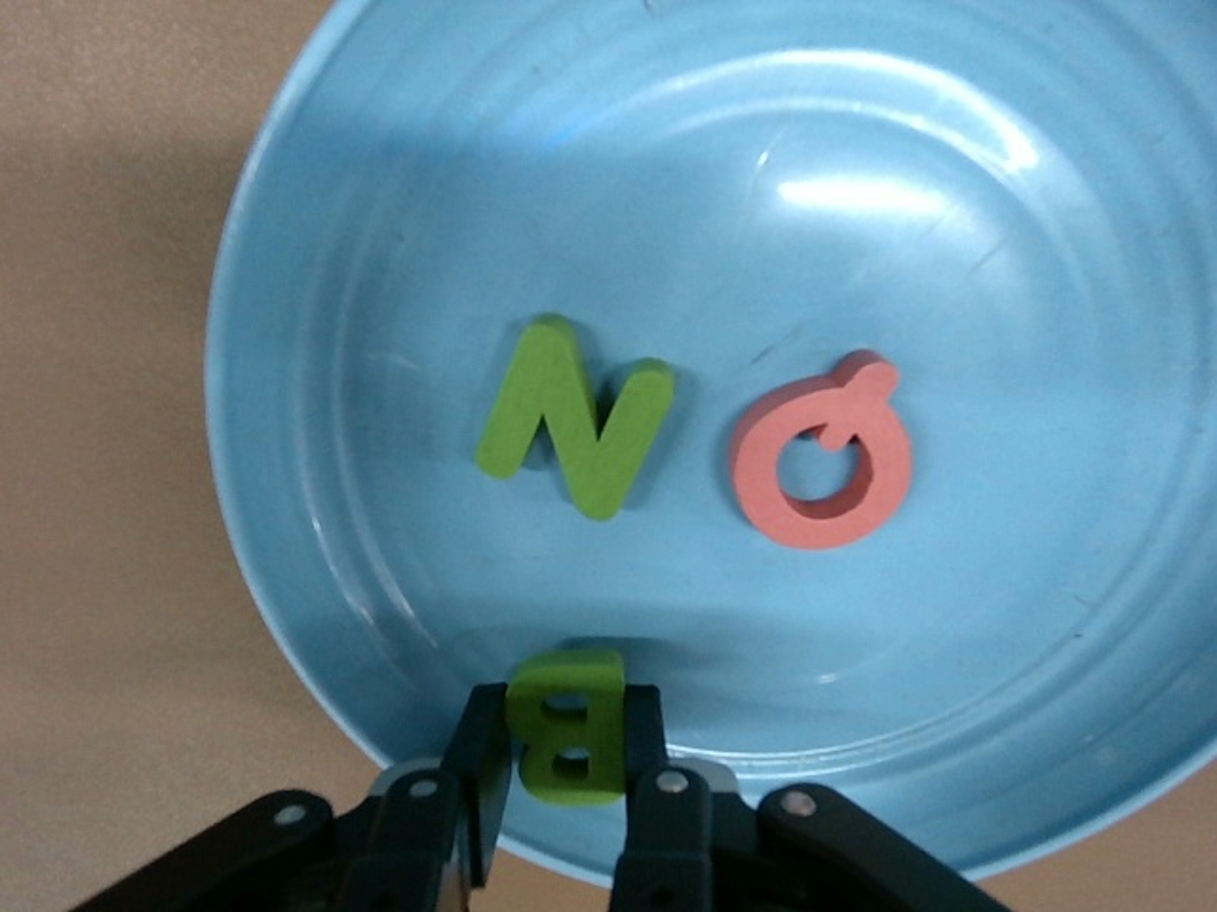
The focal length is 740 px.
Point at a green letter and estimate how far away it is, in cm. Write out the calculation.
Position in the image: (546, 388)
Opposite edges: (502, 385), (648, 450)
Apparent size = √((648 - 502)² + (450 - 385)²) = 160 px
Real size ≈ 2.9 cm
Depth = focal length × real size / apparent size = 740 × 2.9 / 160 = 13.4 cm
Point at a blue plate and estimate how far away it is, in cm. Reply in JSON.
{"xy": [767, 189], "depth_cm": 12.5}
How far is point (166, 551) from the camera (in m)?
0.161
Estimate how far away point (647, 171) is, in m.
0.125
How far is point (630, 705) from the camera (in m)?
0.148
